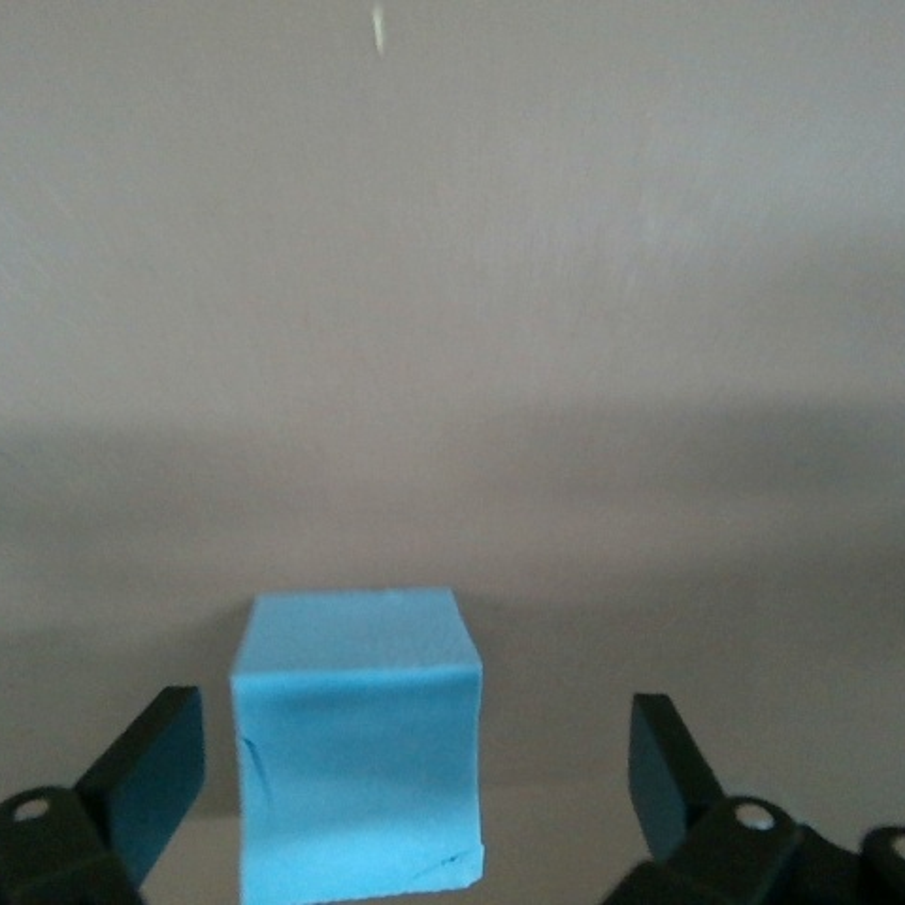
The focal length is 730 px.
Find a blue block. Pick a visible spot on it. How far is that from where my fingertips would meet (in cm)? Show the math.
Where the fingertips would meet: at (418, 736), depth ≈ 16.4 cm
Blue block: at (355, 683), depth ≈ 16.4 cm
Ahead = object depth - fingertip depth = 16.4 - 16.4 = 0.0 cm
Right of the fingertips ≈ -1.4 cm
Down from the fingertips ≈ -1.2 cm
Distance = √(ahead² + right² + down²) = √(0.0² + (-1.4)² + (-1.2)²) = 1.8 cm
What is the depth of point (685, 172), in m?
0.226
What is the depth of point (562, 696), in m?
0.242
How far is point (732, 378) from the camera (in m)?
0.237
